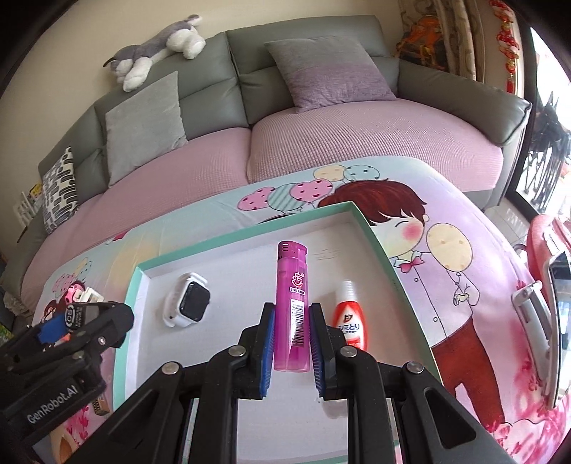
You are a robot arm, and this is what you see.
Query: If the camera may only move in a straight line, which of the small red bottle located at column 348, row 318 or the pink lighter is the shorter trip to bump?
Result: The pink lighter
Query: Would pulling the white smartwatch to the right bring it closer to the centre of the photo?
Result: Yes
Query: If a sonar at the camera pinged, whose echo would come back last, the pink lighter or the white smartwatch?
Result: The white smartwatch
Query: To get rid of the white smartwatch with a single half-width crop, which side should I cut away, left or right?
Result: Left
